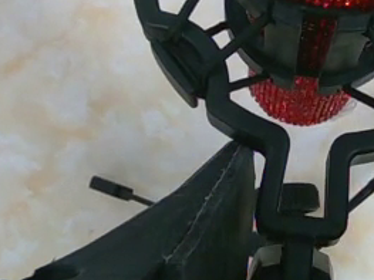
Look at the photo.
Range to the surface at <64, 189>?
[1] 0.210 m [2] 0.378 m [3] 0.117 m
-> 2
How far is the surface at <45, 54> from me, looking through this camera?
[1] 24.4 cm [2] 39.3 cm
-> 2
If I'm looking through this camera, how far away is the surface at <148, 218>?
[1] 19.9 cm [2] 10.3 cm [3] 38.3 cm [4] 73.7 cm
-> 2
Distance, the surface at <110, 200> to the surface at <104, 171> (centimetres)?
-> 1.7 cm
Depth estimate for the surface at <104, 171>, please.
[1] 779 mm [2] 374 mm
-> 2
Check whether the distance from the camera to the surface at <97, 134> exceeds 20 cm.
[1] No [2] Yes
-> 2
